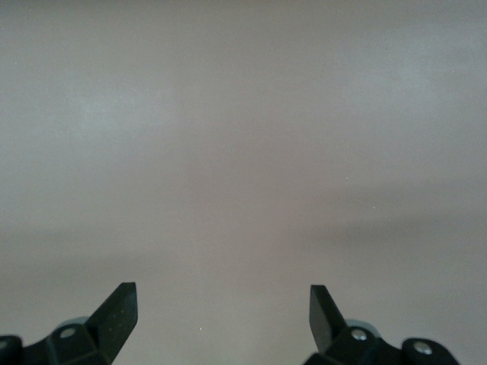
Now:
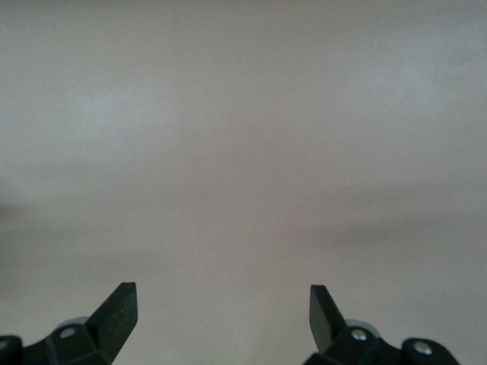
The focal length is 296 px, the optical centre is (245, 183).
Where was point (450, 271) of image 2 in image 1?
[450, 271]
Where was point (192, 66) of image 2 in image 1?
[191, 67]
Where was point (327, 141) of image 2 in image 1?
[326, 141]
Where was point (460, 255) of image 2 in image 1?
[460, 254]
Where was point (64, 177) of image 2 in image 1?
[64, 178]
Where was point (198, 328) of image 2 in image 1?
[199, 328]
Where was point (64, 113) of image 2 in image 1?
[64, 115]
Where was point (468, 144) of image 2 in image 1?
[467, 144]
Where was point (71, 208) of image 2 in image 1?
[71, 210]
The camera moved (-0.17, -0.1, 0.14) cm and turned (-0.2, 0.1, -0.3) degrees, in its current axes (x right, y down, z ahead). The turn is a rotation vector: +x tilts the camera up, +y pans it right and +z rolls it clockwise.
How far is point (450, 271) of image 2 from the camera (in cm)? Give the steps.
In image 1: (450, 271)
Lens distortion: small
With the camera's turn undone = (450, 271) rotated by (0.2, -0.1, 0.3) degrees = (449, 271)
Parallax in x = 449 − 450 = -1 px, too small to triangulate
Depth ≈ 58.0 cm
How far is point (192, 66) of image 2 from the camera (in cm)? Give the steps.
In image 1: (191, 67)
Lens distortion: small
With the camera's turn undone = (191, 67) rotated by (0.2, -0.1, 0.3) degrees = (191, 65)
Parallax in x = 191 − 192 = -1 px, too small to triangulate
Depth ≈ 52.7 cm
